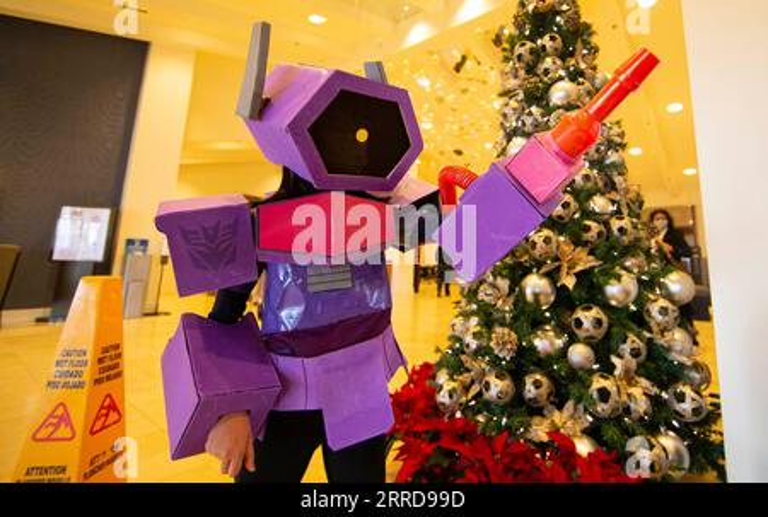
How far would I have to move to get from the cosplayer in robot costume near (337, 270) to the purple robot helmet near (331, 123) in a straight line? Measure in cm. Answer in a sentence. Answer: The cosplayer in robot costume near (337, 270) and the purple robot helmet near (331, 123) sit about 37.2 cm from each other.
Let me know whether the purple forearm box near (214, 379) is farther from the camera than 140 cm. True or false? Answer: False.
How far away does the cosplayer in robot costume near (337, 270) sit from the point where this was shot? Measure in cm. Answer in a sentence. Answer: The z-distance from the camera to the cosplayer in robot costume near (337, 270) is 120.0 cm.
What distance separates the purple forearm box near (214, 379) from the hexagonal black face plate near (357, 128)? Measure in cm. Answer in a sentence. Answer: Taking depth into account, the purple forearm box near (214, 379) and the hexagonal black face plate near (357, 128) are 67.7 cm apart.
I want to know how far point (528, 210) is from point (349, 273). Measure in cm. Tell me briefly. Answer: From point (528, 210) to point (349, 273) it is 48.4 cm.
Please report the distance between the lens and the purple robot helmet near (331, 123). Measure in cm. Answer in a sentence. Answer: Judging by eye, the purple robot helmet near (331, 123) is 107.7 cm from the camera.
